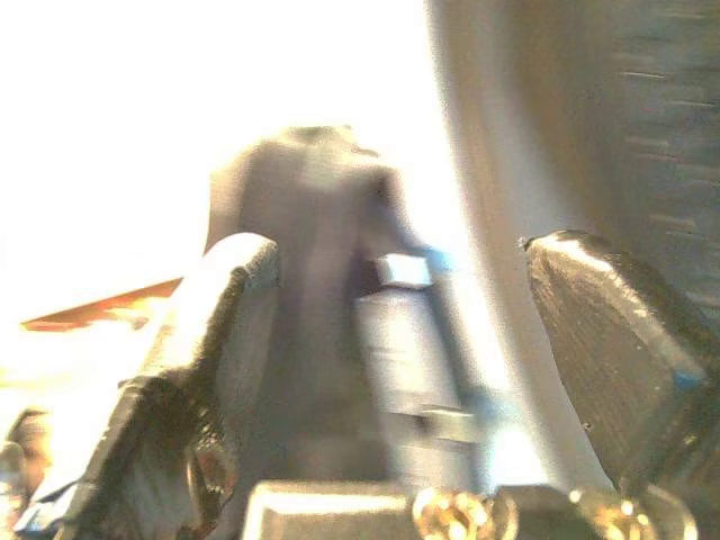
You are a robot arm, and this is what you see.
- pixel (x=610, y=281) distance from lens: 7cm.
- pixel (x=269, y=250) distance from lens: 9cm.
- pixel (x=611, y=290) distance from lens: 7cm.
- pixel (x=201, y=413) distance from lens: 6cm.
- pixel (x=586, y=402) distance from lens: 8cm.
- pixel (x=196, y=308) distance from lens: 7cm.
